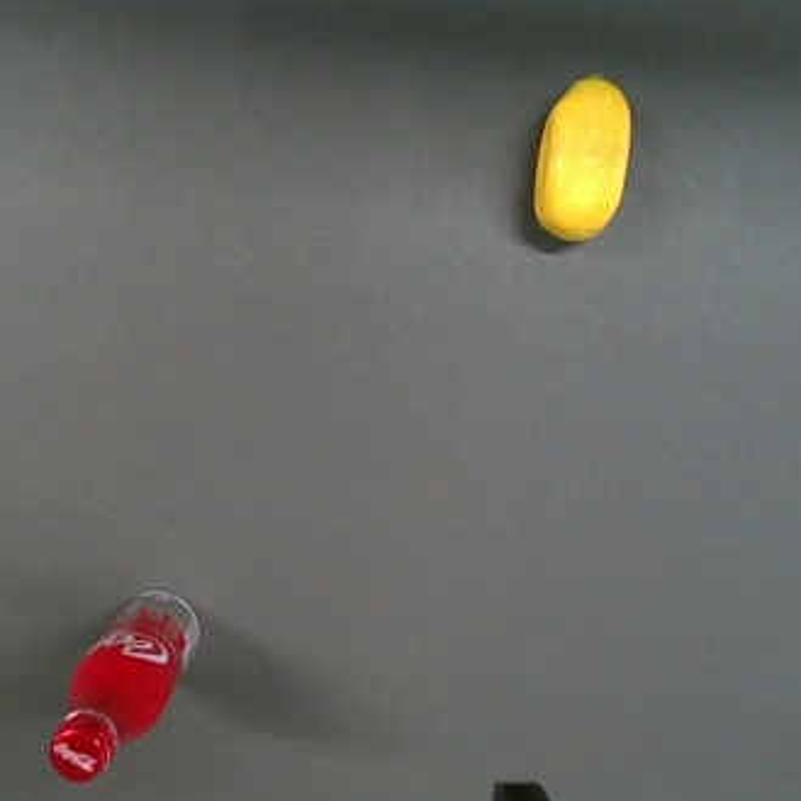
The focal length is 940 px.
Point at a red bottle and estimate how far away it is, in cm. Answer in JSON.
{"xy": [125, 675], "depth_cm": 48.5}
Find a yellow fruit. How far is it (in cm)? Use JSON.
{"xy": [585, 144], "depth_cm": 50.8}
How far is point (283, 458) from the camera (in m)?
0.59
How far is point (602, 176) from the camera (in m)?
0.51
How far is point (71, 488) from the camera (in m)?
0.61
